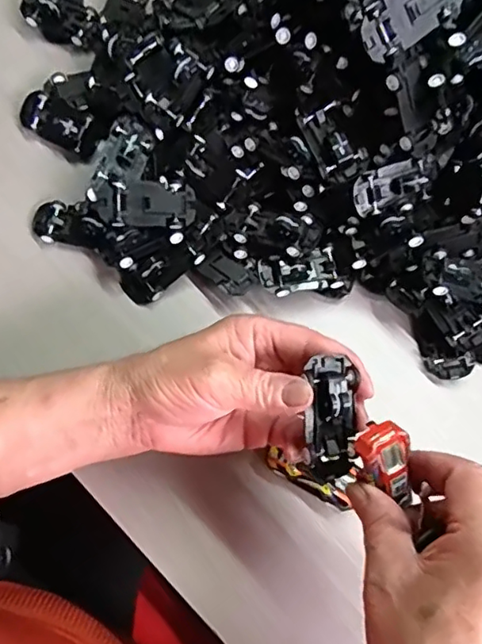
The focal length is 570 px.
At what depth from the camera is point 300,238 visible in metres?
0.388

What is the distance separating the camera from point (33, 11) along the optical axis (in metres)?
0.467

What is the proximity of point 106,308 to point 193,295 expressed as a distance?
63mm

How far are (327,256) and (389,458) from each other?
17.2cm

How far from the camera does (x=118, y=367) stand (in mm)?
309

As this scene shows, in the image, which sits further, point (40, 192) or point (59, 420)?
point (40, 192)

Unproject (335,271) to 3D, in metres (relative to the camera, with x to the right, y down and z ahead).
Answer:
(0.065, -0.034, 0.400)

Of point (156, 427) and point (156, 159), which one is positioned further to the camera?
point (156, 159)

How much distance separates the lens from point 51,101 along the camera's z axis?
0.438 m

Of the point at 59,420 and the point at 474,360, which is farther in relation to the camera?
the point at 474,360

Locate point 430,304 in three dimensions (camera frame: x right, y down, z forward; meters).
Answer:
(0.129, -0.012, 0.396)

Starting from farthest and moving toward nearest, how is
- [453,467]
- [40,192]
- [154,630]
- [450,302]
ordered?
[154,630] > [40,192] > [450,302] > [453,467]

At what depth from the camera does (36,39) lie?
0.475 metres

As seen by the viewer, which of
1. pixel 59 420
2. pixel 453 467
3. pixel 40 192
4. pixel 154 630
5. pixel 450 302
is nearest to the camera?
pixel 453 467

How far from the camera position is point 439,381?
0.398 meters

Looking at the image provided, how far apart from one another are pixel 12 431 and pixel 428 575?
21.8 centimetres

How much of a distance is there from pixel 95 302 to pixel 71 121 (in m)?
0.133

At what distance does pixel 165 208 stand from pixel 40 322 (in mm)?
121

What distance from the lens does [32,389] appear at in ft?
1.019

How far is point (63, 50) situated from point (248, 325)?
30.6 centimetres

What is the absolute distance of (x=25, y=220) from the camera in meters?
0.419

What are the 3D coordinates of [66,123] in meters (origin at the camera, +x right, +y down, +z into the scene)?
(-0.127, -0.143, 0.423)

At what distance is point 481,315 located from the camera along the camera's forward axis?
0.390 metres
